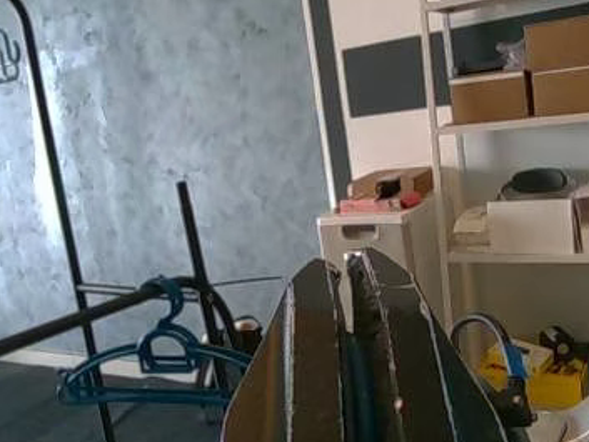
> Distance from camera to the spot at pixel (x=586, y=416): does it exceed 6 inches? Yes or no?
yes
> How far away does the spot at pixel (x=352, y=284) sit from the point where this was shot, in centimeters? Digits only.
9.4
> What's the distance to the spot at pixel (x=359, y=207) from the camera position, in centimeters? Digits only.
166.0
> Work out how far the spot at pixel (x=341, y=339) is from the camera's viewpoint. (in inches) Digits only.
3.2
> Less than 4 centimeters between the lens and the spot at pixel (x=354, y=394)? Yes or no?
no
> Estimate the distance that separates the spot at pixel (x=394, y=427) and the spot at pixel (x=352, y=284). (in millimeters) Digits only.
27
